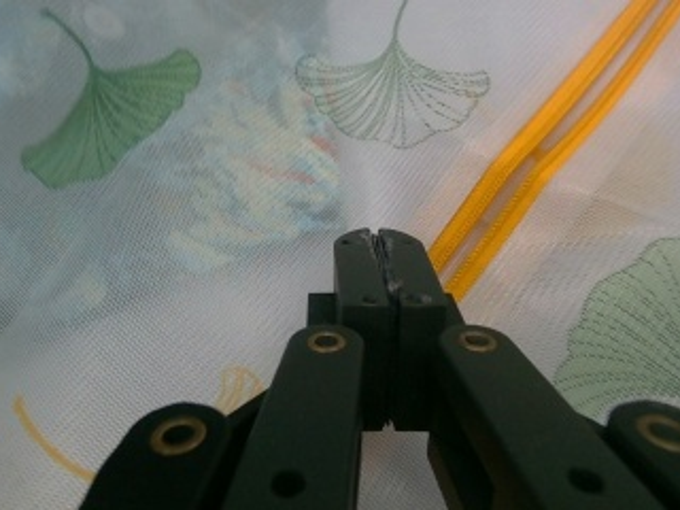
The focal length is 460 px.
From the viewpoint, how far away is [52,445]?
0.106 m

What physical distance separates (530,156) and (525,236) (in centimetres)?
2.2

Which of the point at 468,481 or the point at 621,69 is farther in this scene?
the point at 621,69

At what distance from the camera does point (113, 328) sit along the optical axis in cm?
11.4

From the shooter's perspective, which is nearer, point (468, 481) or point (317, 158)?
point (468, 481)

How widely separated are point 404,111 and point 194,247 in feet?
0.216

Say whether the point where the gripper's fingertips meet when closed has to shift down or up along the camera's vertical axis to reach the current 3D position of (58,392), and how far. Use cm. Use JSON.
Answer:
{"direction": "down", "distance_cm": 2.4}

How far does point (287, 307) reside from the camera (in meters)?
0.109

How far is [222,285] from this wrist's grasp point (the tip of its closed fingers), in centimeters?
4.0

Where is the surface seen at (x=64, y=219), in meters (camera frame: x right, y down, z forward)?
(-0.075, -0.010, 0.126)

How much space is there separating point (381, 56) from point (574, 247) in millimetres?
74

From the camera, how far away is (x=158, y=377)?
0.352ft

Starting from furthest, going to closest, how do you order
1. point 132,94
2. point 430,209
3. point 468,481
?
point 132,94 → point 430,209 → point 468,481

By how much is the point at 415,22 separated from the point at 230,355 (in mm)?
107

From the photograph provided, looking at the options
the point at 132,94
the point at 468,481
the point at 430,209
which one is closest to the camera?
the point at 468,481

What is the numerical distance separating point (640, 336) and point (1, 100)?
179 millimetres

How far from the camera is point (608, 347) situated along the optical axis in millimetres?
95

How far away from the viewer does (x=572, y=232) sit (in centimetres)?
10.7

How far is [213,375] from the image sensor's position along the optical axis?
0.105m

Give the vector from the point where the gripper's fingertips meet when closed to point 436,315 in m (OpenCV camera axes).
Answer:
(0.005, 0.001, -0.036)

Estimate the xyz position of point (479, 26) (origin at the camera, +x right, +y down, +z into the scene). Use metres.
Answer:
(0.040, -0.066, 0.133)

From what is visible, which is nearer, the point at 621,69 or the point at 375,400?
the point at 375,400

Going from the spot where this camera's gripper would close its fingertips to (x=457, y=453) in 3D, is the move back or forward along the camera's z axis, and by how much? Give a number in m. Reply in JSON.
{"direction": "back", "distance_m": 0.042}

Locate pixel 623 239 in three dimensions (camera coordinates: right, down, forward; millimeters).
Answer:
(64, -4, 103)

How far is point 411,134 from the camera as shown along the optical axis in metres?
0.120

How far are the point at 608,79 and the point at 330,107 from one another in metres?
0.076

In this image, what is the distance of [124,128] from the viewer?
0.131 meters
